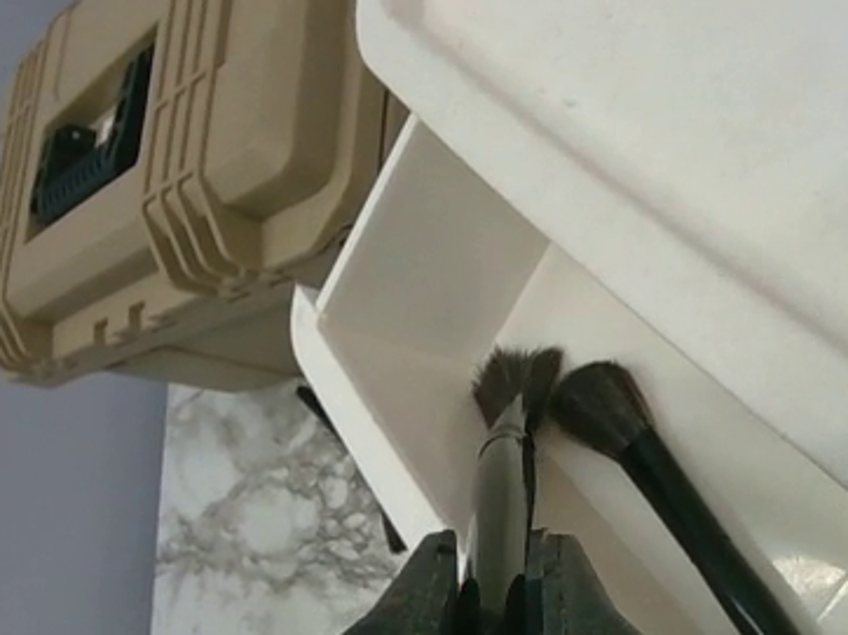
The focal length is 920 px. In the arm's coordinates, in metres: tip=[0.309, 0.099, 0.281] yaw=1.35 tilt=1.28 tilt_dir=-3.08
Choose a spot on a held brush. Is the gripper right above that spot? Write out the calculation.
Held brush: at (495, 500)
Spot straight below the gripper: (818, 604)
Offset right in the image ≈ 0.002 m
Offset up in the image ≈ 0.008 m
Image right, in the arm's axes = (cos(yaw), sin(yaw)) = (cos(1.35), sin(1.35)) = (0.219, 0.976)
Image up, in the arm's axes = (-sin(yaw), cos(yaw)) = (-0.976, 0.219)
Move = offset right * image right + offset up * image up = 0.002 * (0.219, 0.976) + 0.008 * (-0.976, 0.219) = (-0.007, 0.004) m
Goal = tip + move = (0.309, 0.099) + (-0.007, 0.004) = (0.302, 0.103) m
Length of the move = sqrt((-0.007)^2 + 0.004^2) = 0.008 m
Lined up (within 0.02 m)? 0.008 < 0.02, so yes
